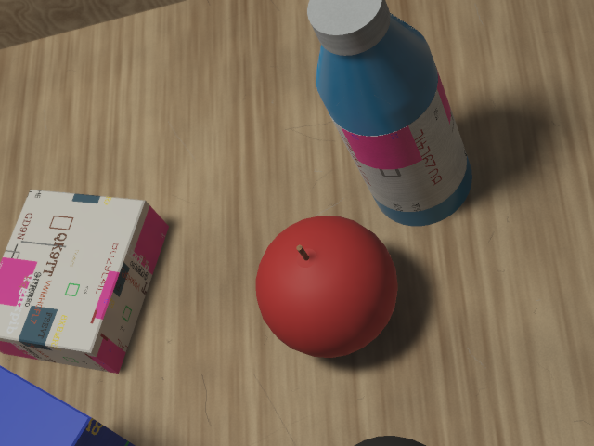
Q1. What is the distance between the camera and the box at (77, 278)?
a: 52 centimetres b: 28 centimetres
A1. a

Q2. What distance is the bottle at (390, 110) from the camera at?
a: 43 centimetres b: 11 centimetres c: 21 centimetres
A2. a

Q3. How far are the bottle at (390, 110) and the box at (77, 278) from each other?
a: 19 centimetres b: 31 centimetres
A3. a

Q4. Looking at this photo, what's the depth of the spot at pixel (259, 282)?
a: 47 centimetres b: 24 centimetres c: 12 centimetres
A4. a

Q5. Find the distance between the spot at pixel (398, 389) and the camera.
a: 100 centimetres b: 211 centimetres c: 48 centimetres d: 23 centimetres
A5. c

Q6. Can you tell me whether the spot at pixel (244, 139) or the spot at pixel (360, 59) is closer to the camera?
a: the spot at pixel (244, 139) b: the spot at pixel (360, 59)
A6. b

Q7. What's the camera depth reading for the spot at pixel (471, 118)?
a: 53 centimetres b: 102 centimetres c: 14 centimetres d: 27 centimetres
A7. a

Q8. What is the distance between the spot at pixel (121, 250) and the spot at pixel (471, 118), measured point to point?
a: 9 centimetres b: 19 centimetres c: 2 centimetres d: 4 centimetres
A8. b

